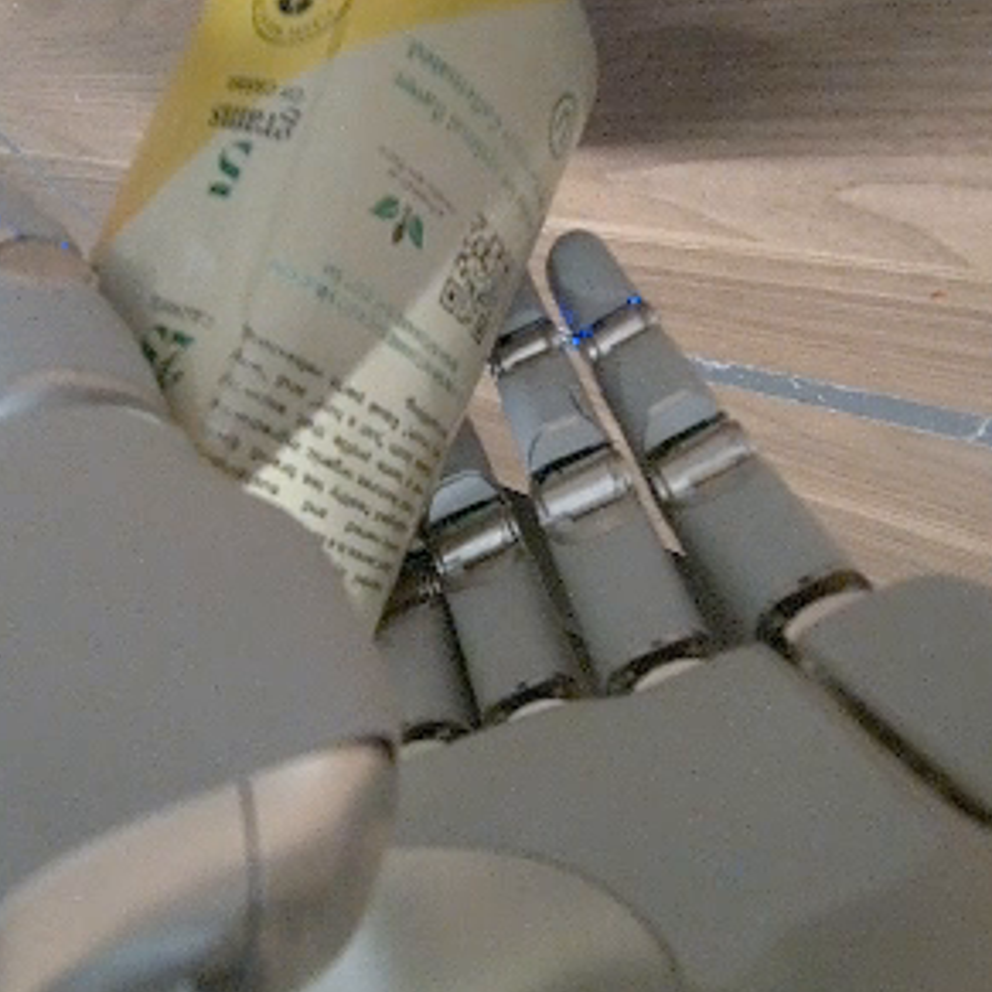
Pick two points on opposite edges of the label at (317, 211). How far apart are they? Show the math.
True span: about 5.5 cm
Opposite edges: (145, 140), (510, 291)
Apparent span = sqrt((510 - 145)^2 + (291 - 140)^2) = 395 px
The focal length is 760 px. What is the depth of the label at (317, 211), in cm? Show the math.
Distance from the camera = focal length * true span / apparent span = 760 * 5.5 / 395 = 10.6 cm
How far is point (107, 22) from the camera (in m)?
0.313
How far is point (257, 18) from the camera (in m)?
0.100
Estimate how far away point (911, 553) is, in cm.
36.1
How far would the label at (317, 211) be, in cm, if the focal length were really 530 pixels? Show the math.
Distance from the camera = focal length * true span / apparent span = 530 * 5.5 / 395 = 7.4 cm
